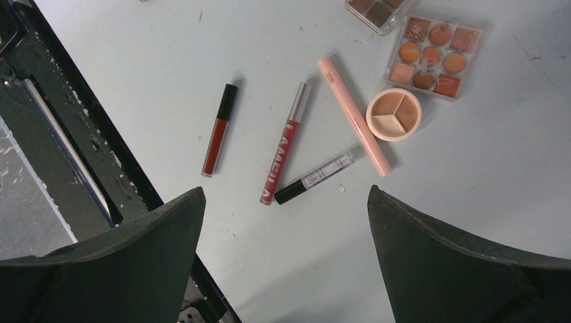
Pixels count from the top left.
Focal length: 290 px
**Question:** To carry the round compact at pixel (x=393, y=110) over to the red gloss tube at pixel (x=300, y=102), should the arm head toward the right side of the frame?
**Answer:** no

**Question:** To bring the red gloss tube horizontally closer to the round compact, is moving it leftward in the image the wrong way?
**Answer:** yes

